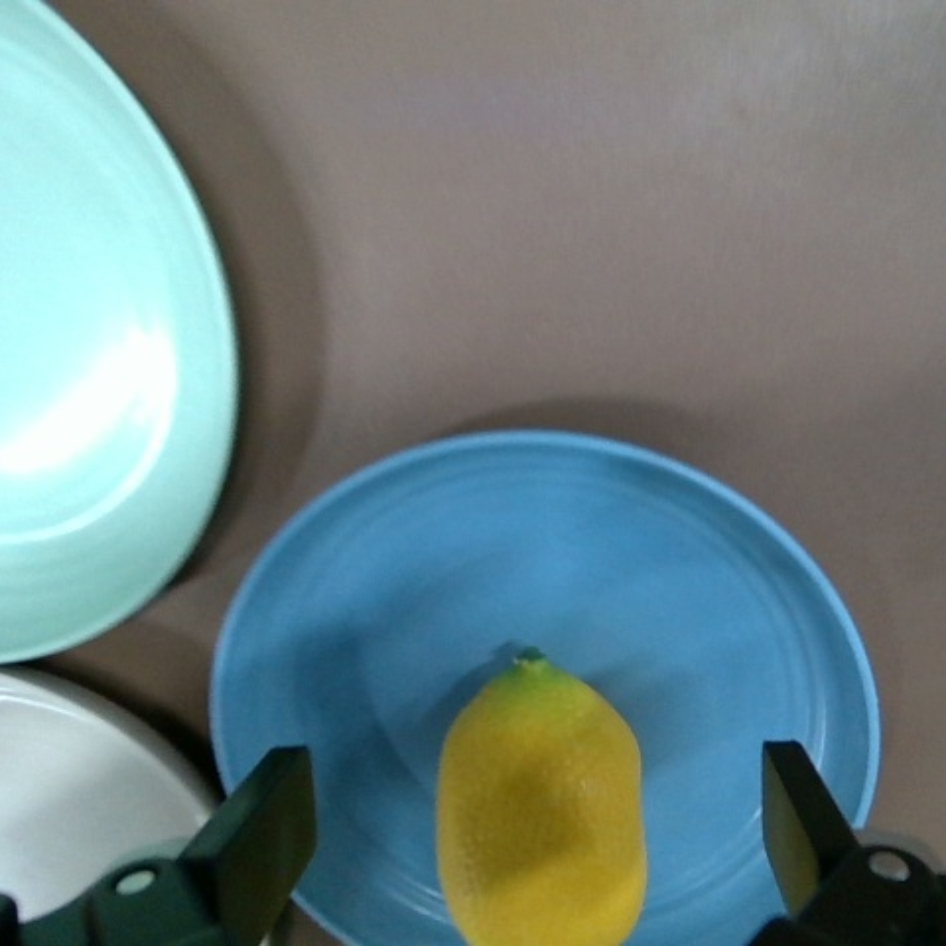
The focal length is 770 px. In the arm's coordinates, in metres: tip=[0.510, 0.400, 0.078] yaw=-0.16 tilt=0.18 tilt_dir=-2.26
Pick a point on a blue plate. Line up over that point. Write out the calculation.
Blue plate: pixel (477, 546)
Spot straight below the gripper: (572, 612)
Offset right in the image ~ -0.027 m
Offset up in the image ~ 0.022 m
Image right, in the arm's axes = (cos(yaw), sin(yaw)) = (cos(-0.16), sin(-0.16)) = (0.987, -0.159)
Image up, in the arm's axes = (-sin(yaw), cos(yaw)) = (0.159, 0.987)
Move = offset right * image right + offset up * image up = -0.027 * (0.987, -0.159) + 0.022 * (0.159, 0.987) = (-0.023, 0.026) m
Target = tip + move = (0.510, 0.400) + (-0.023, 0.026) = (0.487, 0.426) m
Length of the move = sqrt((-0.023)**2 + 0.026**2) = 0.035 m
Lined up before the move (within 0.02 m)? 0.035 >= 0.02, so no
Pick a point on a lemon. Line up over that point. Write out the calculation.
Lemon: pixel (539, 789)
Spot straight below the gripper: (572, 612)
Offset right in the image ~ -0.003 m
Offset up in the image ~ -0.025 m
Image right, in the arm's axes = (cos(yaw), sin(yaw)) = (cos(-0.16), sin(-0.16)) = (0.987, -0.159)
Image up, in the arm's axes = (-sin(yaw), cos(yaw)) = (0.159, 0.987)
Move = offset right * image right + offset up * image up = -0.003 * (0.987, -0.159) + (-0.025) * (0.159, 0.987) = (-0.007, -0.024) m
Target = tip + move = (0.510, 0.400) + (-0.007, -0.024) = (0.503, 0.376) m
Length of the move = sqrt((-0.007)**2 + (-0.024)**2) = 0.025 m
Lined up before the move (within 0.02 m)? 0.025 >= 0.02, so no
